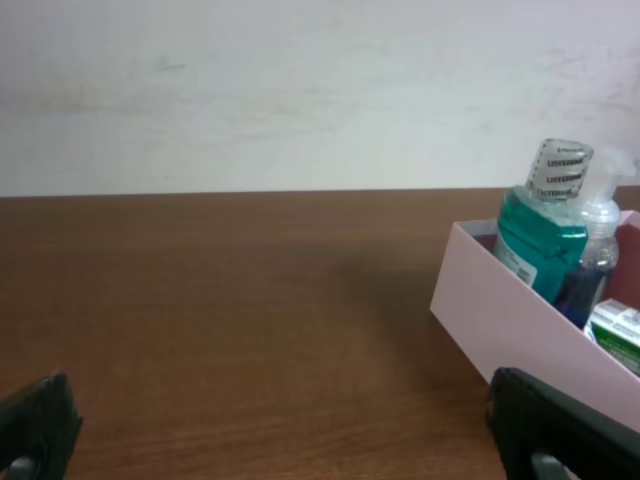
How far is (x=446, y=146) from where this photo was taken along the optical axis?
2.189 ft

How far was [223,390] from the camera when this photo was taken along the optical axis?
0.304m

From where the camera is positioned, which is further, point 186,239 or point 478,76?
point 478,76

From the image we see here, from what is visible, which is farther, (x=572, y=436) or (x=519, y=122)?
(x=519, y=122)

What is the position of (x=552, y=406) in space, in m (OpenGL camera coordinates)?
(0.040, -0.029, -0.078)

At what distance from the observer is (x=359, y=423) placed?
29.2 centimetres

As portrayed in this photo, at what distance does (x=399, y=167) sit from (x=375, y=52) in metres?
0.170

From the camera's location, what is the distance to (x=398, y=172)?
67.1cm

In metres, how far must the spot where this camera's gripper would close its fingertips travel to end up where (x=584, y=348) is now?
0.227

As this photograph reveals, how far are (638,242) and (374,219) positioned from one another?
27.1cm

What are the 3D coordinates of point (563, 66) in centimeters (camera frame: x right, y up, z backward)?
(35.0, 25.2, -64.9)

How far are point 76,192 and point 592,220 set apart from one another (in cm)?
58.4

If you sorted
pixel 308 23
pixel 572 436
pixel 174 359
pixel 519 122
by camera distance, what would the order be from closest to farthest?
pixel 572 436 → pixel 174 359 → pixel 308 23 → pixel 519 122

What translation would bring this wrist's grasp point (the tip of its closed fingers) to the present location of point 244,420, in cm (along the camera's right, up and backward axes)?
(-4.2, -8.6, -18.9)

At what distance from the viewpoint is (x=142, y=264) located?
0.432 metres

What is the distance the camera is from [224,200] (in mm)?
584

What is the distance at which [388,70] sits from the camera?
0.593 meters

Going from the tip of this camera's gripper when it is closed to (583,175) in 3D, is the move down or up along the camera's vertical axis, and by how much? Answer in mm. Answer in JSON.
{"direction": "up", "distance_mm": 76}

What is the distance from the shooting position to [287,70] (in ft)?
1.844

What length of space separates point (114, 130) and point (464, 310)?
1.546 ft

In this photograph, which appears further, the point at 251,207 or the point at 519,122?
the point at 519,122

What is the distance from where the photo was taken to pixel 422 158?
2.192ft

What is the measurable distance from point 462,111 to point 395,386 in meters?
0.462

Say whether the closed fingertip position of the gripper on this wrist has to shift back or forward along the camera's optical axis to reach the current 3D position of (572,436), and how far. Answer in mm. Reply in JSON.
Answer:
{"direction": "back", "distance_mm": 22}

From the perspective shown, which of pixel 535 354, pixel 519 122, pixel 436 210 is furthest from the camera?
pixel 519 122

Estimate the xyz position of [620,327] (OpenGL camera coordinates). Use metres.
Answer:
(0.247, -0.072, -0.373)

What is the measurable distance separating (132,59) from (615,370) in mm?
554
